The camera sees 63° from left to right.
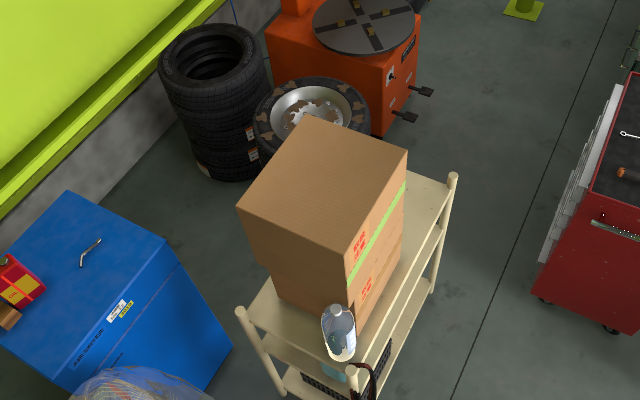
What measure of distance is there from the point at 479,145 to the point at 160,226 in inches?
78.31

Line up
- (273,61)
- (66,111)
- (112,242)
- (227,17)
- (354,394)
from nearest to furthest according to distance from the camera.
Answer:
(66,111), (354,394), (112,242), (273,61), (227,17)

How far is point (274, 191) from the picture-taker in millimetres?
1276

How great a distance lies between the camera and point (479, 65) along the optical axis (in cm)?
362.8

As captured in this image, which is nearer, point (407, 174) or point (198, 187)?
point (407, 174)

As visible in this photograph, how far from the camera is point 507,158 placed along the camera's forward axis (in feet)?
10.343

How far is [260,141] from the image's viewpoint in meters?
2.372

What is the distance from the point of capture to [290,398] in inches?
96.93

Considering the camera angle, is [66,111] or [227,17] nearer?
[66,111]

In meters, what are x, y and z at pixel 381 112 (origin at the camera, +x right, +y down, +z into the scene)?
(0.360, -0.513, 3.069)

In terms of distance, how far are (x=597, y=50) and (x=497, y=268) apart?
191.0cm

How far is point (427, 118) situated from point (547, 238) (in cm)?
124.1

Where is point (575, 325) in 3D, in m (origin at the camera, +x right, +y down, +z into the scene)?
(1.242, 0.610, 2.545)

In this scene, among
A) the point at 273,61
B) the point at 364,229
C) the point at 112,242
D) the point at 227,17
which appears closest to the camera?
the point at 364,229

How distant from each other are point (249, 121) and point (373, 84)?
2.361ft

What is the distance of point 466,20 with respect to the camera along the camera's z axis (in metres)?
3.913

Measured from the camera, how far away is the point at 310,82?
2.553 metres

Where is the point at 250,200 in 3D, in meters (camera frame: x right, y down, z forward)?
(-0.168, 0.001, 1.267)

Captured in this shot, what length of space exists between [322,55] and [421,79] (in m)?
0.938

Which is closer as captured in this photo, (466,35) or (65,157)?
(65,157)

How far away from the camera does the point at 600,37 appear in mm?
3685

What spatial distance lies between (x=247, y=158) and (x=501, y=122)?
161.5 cm

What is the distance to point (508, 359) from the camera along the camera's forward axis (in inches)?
97.62
